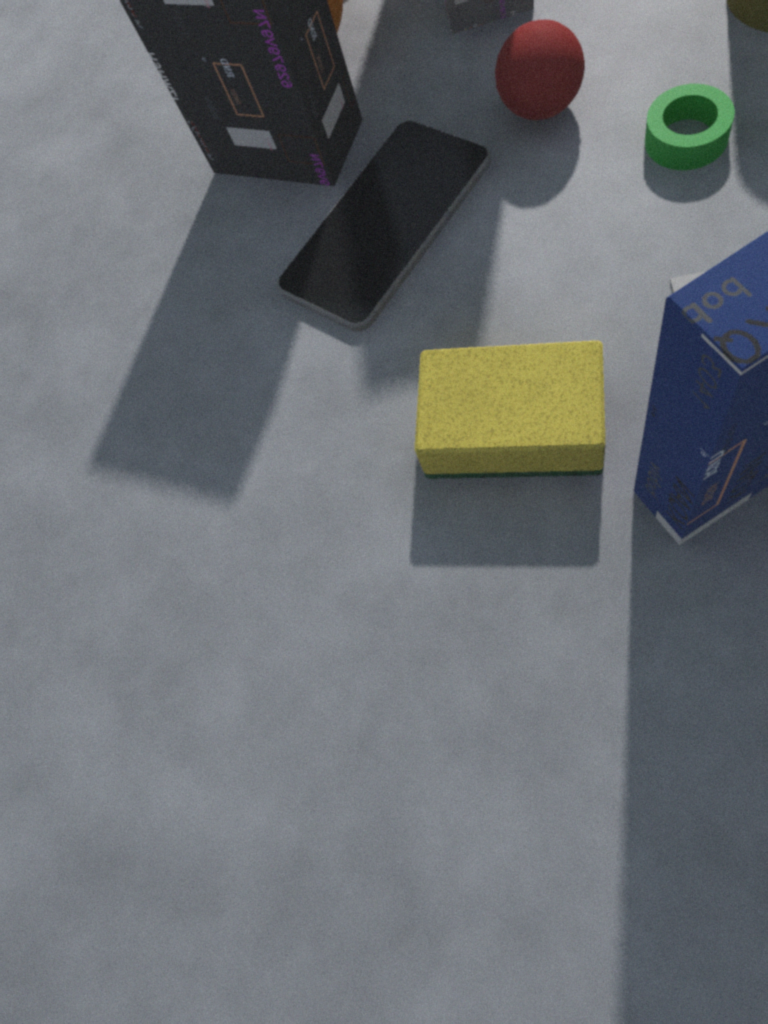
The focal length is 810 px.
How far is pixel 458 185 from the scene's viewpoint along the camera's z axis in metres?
0.52

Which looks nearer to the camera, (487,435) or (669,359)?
(669,359)

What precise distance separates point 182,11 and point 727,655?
45.7 cm

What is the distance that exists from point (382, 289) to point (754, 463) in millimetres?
250

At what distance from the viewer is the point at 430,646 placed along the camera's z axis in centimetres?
42.6

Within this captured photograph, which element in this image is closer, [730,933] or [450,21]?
[730,933]

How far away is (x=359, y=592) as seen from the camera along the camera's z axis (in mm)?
446

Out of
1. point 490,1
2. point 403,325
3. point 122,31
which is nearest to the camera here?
point 403,325

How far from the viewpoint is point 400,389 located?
487mm

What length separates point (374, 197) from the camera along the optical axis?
536mm

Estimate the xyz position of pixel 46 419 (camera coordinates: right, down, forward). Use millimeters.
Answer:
(-225, -62, 538)

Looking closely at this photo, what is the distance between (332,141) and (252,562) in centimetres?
28.9

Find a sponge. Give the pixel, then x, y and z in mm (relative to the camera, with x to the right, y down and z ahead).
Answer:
(511, 411), at (67, -53, 425)

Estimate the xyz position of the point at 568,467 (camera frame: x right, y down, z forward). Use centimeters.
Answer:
(9.9, -2.4, 43.2)

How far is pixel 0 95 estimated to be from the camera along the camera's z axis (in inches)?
26.60

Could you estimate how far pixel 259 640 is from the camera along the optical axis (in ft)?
1.47

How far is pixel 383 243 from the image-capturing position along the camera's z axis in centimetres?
52.0

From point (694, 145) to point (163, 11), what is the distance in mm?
320
